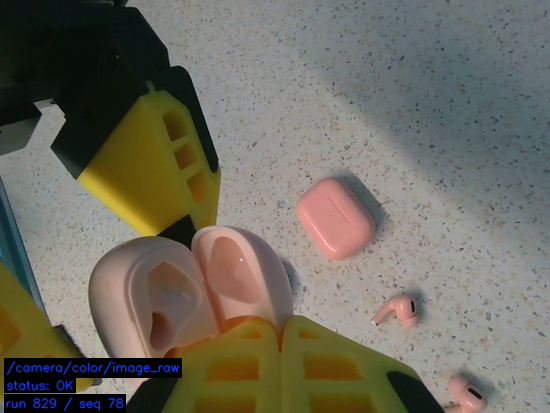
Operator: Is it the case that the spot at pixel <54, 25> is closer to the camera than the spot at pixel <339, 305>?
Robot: Yes
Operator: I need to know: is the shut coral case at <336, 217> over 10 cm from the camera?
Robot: Yes
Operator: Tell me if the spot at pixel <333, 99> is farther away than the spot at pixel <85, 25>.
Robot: Yes
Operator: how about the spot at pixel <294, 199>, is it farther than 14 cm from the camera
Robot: Yes
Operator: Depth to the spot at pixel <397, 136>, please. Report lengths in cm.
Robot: 25.9 cm
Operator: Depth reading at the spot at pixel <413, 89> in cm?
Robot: 26.2 cm
